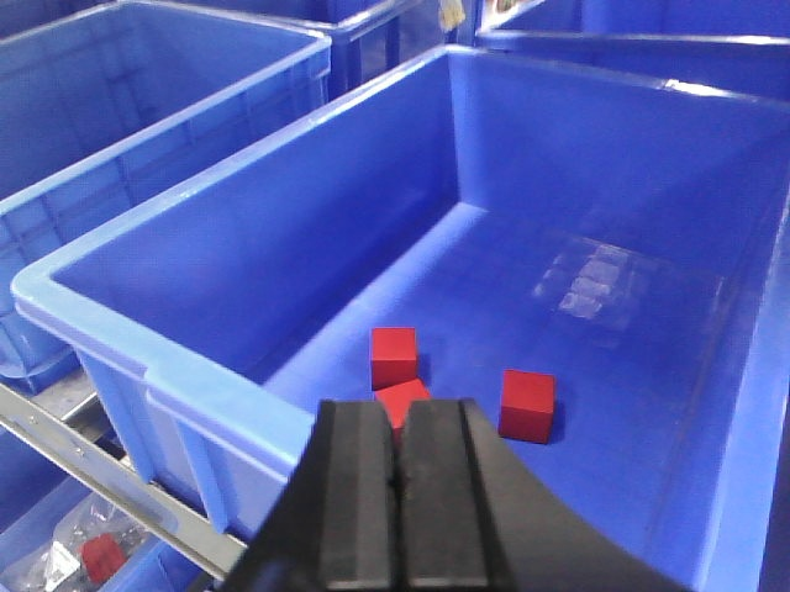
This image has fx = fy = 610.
For the blue bin @ x=127, y=95 to be centred across the width of the image, it must move to the right.
Horizontal move in the image needed to bring the blue bin @ x=127, y=95 to the red cube @ x=527, y=391: right.
The way the red cube @ x=527, y=391 must go, vertically in the frame, to land at the blue bin @ x=127, y=95 is up.
the depth move for the blue bin @ x=127, y=95 to reach the red cube @ x=527, y=391, relative to the camera, is closer
